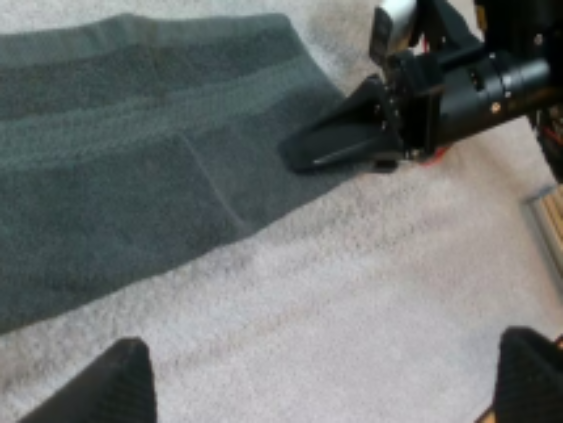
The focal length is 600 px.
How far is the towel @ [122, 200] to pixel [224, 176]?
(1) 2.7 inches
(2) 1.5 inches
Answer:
1
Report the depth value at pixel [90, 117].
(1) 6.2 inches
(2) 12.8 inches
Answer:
2
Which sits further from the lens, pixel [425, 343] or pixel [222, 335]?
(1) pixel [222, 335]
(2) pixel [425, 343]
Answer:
2
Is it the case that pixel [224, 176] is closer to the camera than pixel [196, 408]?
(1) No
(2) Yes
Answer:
1
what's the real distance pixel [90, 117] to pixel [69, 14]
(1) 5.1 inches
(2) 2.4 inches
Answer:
2
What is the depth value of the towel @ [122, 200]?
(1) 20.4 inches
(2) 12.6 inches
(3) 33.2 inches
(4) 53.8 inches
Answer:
2
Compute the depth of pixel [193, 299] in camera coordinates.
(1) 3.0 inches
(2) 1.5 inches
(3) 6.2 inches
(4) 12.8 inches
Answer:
4
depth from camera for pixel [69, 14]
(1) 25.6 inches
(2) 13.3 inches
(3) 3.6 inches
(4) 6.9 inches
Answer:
2
